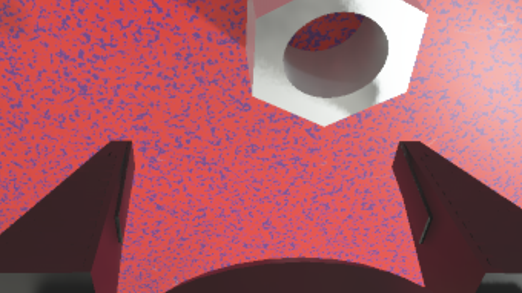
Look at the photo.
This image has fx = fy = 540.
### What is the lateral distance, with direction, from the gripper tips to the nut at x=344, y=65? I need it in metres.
right: 0.022 m

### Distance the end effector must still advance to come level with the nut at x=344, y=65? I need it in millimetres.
21 mm

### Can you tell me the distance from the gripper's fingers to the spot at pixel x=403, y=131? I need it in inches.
2.4 in

